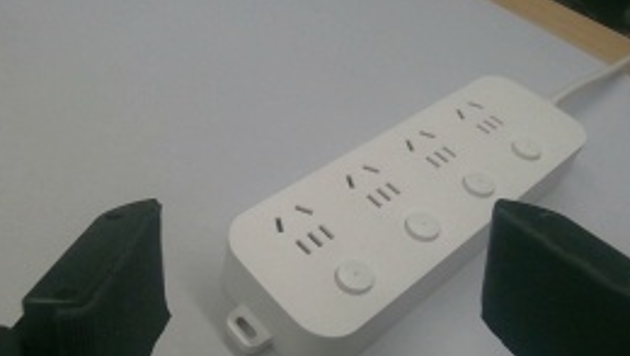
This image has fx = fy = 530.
[request] Can you measure the point at (478, 277) to the point at (565, 66)? Measure in m.
[reply] approx 0.21 m
[request] Can you measure the point at (335, 141) to the point at (396, 18)? Measure in m.
[reply] approx 0.15 m
[request] Can you measure the point at (321, 90) to the point at (580, 141)? Measure in m.
[reply] approx 0.15 m
[request] How far into the scene is the point at (565, 66), counting from the camera? Measure in m.
[reply] It's roughly 0.39 m from the lens.
